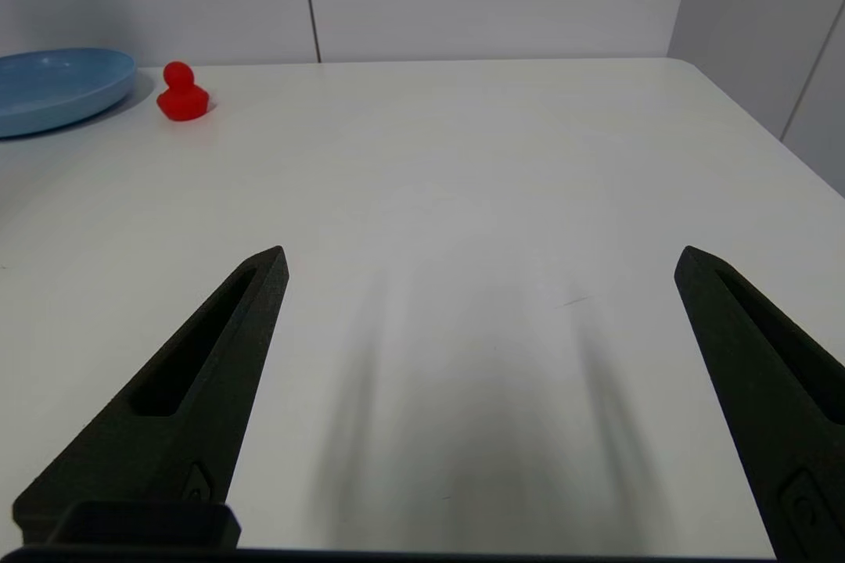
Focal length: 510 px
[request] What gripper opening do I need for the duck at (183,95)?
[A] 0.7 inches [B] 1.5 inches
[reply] [B]
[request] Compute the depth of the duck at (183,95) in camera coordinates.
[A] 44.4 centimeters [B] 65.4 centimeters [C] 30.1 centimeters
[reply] [A]
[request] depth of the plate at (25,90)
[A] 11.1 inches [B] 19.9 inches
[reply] [B]
